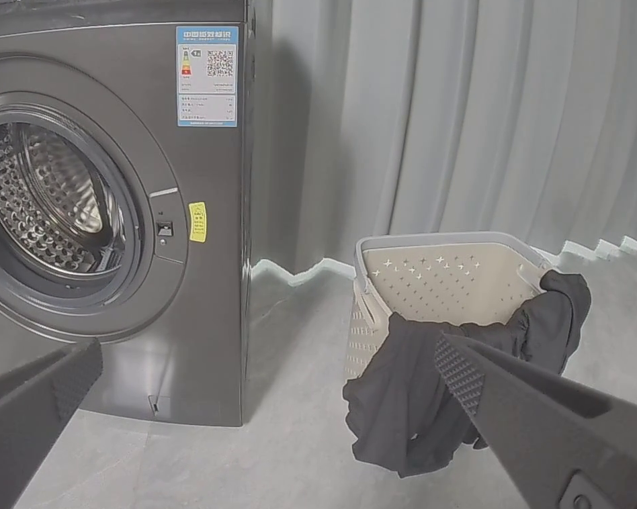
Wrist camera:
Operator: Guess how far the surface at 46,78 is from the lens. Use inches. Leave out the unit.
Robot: 11.6
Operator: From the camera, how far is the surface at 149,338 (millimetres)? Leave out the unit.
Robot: 514
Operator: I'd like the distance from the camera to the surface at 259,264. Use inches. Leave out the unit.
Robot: 45.0
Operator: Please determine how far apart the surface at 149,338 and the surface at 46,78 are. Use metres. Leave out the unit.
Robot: 0.404
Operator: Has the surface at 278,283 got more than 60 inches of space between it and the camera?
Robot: nope
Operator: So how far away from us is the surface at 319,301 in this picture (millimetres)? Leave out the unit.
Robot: 1070
